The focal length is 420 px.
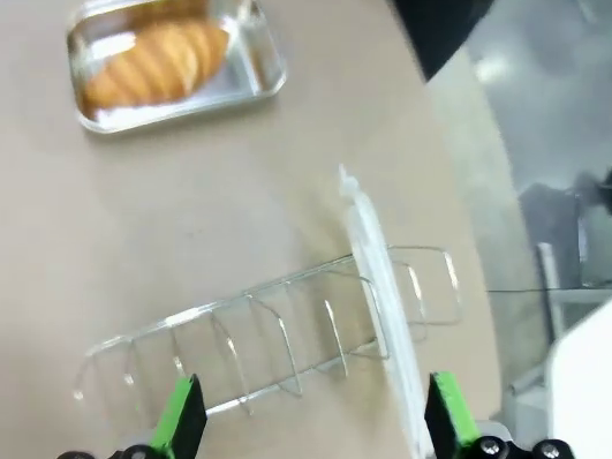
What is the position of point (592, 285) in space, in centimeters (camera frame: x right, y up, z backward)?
(149.2, -26.3, -179.4)

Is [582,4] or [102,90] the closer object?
[102,90]

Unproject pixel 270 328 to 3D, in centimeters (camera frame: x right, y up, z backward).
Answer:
(-3.2, -8.9, -36.8)

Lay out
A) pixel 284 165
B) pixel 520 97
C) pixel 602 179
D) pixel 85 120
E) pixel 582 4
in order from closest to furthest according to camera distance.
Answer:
pixel 85 120
pixel 284 165
pixel 520 97
pixel 602 179
pixel 582 4

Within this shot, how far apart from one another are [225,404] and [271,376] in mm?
49

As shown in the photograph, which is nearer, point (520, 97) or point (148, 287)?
point (148, 287)

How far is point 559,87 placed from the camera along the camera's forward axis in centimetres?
192.8

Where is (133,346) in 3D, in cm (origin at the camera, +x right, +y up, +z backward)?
(-14.8, -9.9, -32.7)

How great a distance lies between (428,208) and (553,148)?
180.8 centimetres

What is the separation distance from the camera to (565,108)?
6.267 feet

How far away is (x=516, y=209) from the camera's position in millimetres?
1651

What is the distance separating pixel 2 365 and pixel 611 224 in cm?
258.1

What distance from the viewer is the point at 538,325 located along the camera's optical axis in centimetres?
163.3

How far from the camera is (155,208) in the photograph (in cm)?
35.2

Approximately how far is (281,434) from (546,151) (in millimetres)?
1961

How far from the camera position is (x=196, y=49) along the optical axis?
347mm

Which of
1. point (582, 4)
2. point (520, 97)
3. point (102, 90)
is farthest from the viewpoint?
point (582, 4)

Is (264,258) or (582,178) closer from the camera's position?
(264,258)

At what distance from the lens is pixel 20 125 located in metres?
0.32

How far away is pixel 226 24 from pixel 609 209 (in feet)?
6.87

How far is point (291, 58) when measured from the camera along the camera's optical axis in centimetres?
41.8

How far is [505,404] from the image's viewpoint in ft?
5.05

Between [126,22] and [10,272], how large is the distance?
25.2 cm
